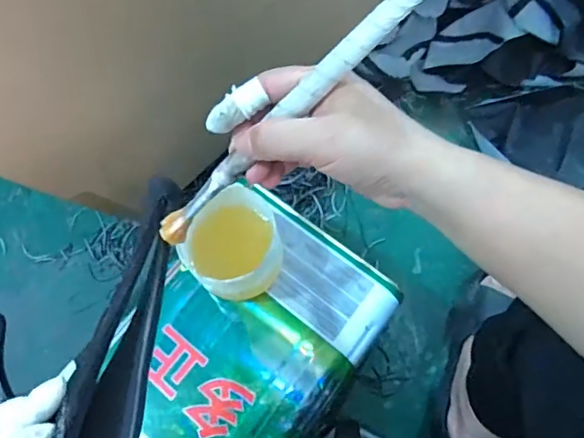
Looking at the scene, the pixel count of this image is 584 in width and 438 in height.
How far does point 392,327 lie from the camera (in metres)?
0.766

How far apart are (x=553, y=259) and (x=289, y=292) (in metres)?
0.320

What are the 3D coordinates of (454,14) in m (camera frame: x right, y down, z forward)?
(0.272, -0.343, 0.857)

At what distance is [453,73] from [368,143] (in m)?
0.658

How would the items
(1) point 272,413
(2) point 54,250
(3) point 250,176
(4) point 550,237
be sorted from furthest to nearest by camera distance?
(2) point 54,250 > (1) point 272,413 > (3) point 250,176 > (4) point 550,237

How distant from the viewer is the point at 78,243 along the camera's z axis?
0.835 m

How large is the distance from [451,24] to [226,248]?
582mm

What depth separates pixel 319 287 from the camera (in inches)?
22.08

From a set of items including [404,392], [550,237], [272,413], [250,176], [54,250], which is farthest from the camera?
[54,250]

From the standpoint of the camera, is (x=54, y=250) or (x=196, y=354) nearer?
(x=196, y=354)

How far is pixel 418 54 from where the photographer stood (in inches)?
34.11

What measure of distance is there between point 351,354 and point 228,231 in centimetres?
17.5

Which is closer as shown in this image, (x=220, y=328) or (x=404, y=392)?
(x=220, y=328)

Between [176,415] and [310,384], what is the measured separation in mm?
133

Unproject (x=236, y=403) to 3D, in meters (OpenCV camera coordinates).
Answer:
(-0.053, 0.176, 0.521)

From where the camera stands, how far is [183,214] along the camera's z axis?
346 mm

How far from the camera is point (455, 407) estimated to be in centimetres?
65.8

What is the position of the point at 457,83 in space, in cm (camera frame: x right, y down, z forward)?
(28.0, -23.1, 87.8)

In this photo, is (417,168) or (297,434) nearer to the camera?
(417,168)

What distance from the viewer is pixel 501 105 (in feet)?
2.753

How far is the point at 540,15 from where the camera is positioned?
757 millimetres

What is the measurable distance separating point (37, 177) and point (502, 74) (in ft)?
2.374

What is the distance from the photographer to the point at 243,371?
53.5 cm
